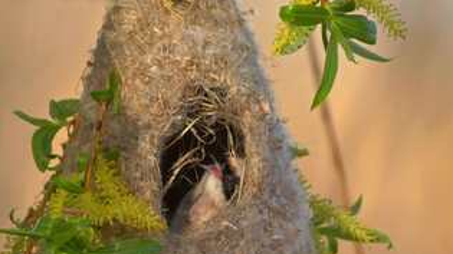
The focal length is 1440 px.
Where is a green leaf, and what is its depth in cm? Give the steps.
Position in the image: (328, 72)
Opposite edges: (317, 106), (337, 40)
Size in the image = √((337 − 317)² + (106 − 40)²) = 69 px
Real size ≈ 2.5 cm
Depth = focal length × real size / size in the image = 1440 × 2.5 / 69 = 52.2 cm
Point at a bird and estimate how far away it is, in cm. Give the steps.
Position in the image: (202, 201)
Opposite edges: (179, 231), (222, 170)
Size in the image = √((222 − 179)² + (231 − 170)²) = 75 px
Real size ≈ 3.1 cm
Depth = focal length × real size / size in the image = 1440 × 3.1 / 75 = 59.5 cm
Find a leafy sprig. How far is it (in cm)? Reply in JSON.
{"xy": [335, 233], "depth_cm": 60.8}
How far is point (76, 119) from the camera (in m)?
0.553
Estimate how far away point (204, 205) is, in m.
0.581
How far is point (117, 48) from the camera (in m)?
0.551
